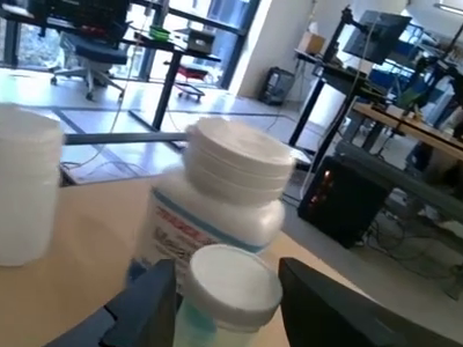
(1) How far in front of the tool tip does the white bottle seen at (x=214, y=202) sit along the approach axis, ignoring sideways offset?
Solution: 0.027 meters
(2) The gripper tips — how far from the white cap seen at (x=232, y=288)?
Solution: 0.018 meters
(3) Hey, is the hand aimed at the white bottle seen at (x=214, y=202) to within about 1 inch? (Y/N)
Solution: Y
